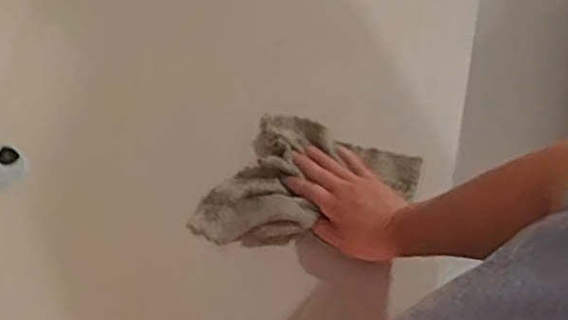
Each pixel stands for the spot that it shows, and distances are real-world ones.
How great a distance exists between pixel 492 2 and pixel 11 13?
1.21 meters

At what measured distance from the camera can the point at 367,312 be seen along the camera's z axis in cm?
71.9

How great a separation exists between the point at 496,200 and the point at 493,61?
1258mm

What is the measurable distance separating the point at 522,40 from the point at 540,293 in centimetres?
154.7

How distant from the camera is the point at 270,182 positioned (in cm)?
73.3

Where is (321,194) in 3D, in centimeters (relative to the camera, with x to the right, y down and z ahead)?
(4.0, 3.7, 72.6)

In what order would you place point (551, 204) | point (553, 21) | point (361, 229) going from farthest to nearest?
point (553, 21), point (361, 229), point (551, 204)

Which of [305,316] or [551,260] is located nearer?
[551,260]

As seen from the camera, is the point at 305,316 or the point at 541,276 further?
the point at 305,316

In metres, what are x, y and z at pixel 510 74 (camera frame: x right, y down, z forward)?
(0.560, -0.212, 1.740)

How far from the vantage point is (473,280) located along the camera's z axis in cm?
32.3

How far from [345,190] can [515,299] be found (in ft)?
1.38

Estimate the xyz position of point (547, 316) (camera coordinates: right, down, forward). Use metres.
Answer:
(0.104, 0.062, 0.274)

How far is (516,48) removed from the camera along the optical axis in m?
1.72

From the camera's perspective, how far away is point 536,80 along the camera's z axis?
1.74 m

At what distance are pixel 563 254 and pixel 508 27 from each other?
4.997 ft

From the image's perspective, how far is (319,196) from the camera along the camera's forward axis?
72.7cm

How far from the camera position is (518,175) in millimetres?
534

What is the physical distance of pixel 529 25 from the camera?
1.70 metres

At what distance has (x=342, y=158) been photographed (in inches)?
29.40

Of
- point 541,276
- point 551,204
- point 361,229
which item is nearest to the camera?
point 541,276

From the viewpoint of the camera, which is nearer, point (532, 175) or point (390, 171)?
point (532, 175)
